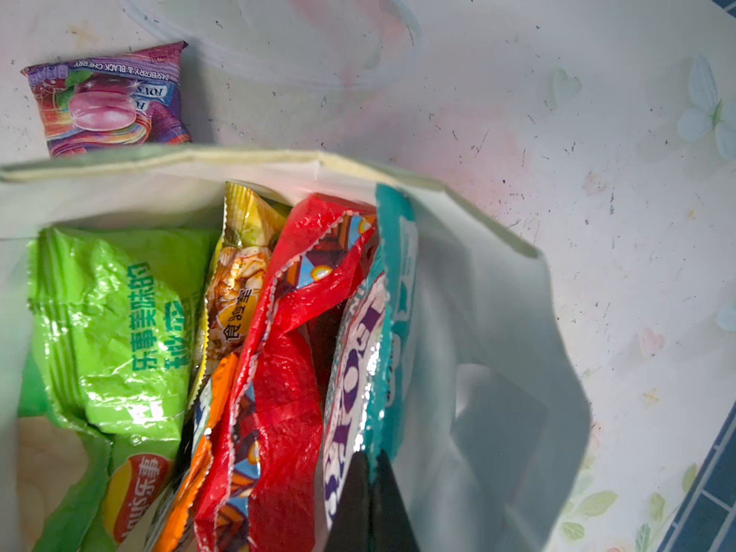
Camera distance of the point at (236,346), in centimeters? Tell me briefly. The point at (236,346) lies at roughly 17.5 cm from the camera.
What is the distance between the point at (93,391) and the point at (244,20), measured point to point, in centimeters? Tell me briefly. Between the point at (93,391) and the point at (244,20), the distance is 31.7 cm.
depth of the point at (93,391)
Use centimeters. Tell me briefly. From the viewpoint of this photo, the point at (93,391) is 13.3 cm away.
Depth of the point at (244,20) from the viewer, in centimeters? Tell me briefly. From the viewpoint of this photo, the point at (244,20) is 29.8 cm away.
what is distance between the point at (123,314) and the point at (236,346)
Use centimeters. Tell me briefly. Between the point at (123,314) and the point at (236,346), the distance is 5.8 cm.
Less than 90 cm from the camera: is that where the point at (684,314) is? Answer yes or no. Yes.
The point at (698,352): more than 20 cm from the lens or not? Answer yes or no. Yes.
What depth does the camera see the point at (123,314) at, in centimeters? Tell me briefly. The estimated depth of the point at (123,314) from the camera is 13.0 cm.
